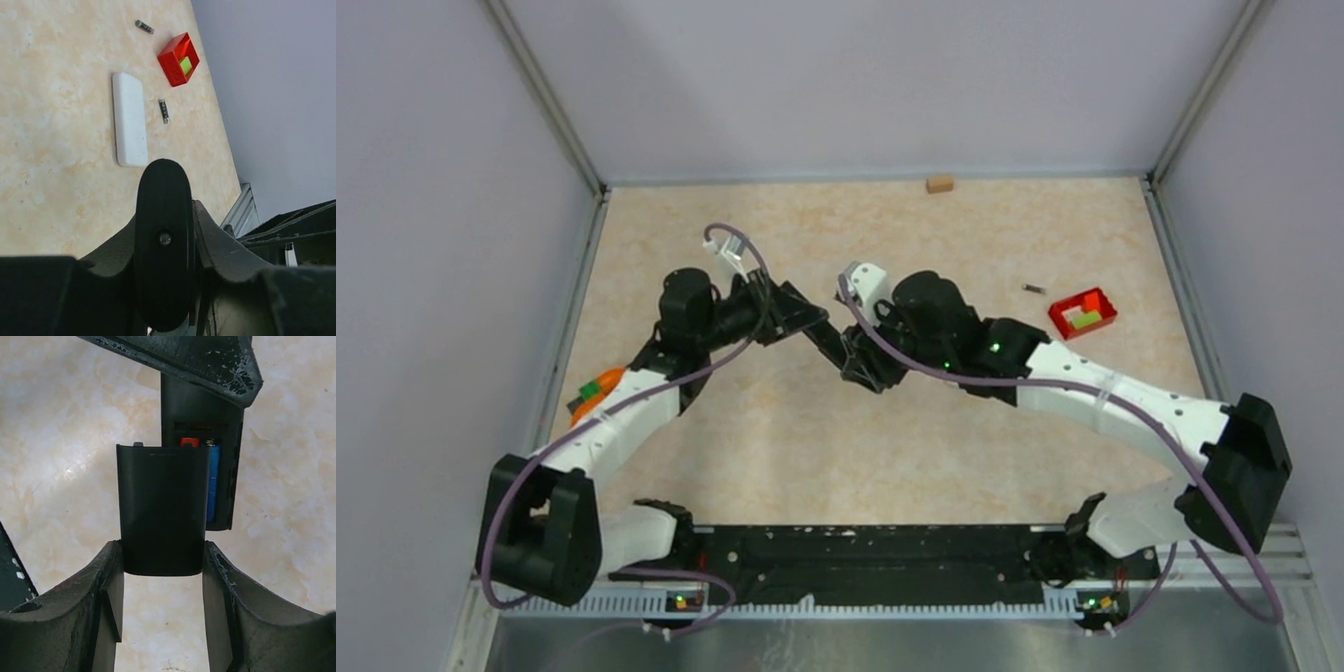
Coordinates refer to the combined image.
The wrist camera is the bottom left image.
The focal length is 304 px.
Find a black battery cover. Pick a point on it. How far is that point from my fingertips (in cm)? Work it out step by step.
Where the fingertips would meet: pixel (164, 547), depth ≈ 14.9 cm
Black battery cover: pixel (163, 504), depth ≈ 13.4 cm
Ahead = object depth − fingertip depth = 13.4 − 14.9 = -1.5 cm
Right of the fingertips ≈ 0.0 cm
Down from the fingertips ≈ -2.1 cm
Straight-line distance = √(ahead² + right² + down²) = √((-1.5)² + 0.0² + (-2.1)²) = 2.6 cm
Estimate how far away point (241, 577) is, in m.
0.10
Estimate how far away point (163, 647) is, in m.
0.32
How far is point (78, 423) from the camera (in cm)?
36.1
